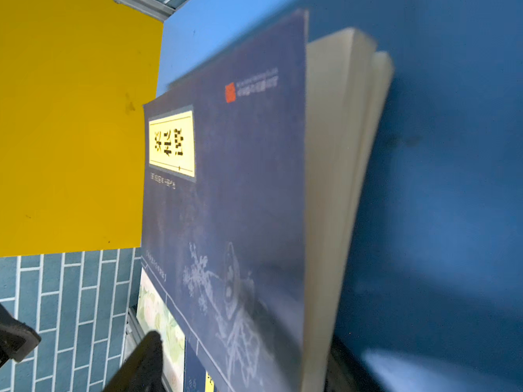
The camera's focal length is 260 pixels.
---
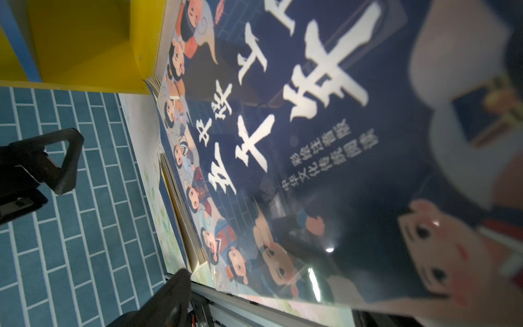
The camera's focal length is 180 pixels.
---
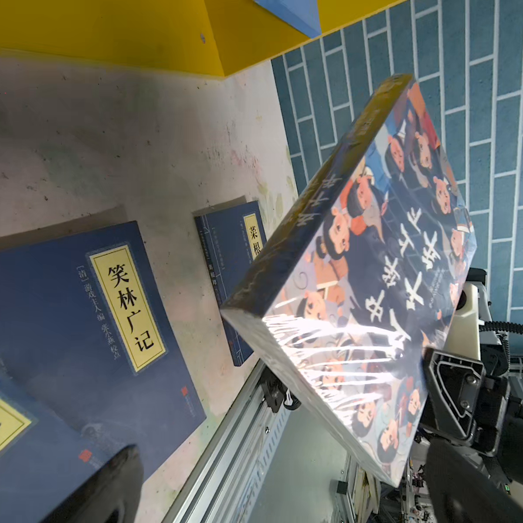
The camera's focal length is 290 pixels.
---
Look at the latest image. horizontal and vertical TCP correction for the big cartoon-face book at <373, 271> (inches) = right 2.4 and up 0.4
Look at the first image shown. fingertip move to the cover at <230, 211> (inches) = left 0.0, up 1.5 and forward 0.9
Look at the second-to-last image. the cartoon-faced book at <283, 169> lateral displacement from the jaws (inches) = right 0.3
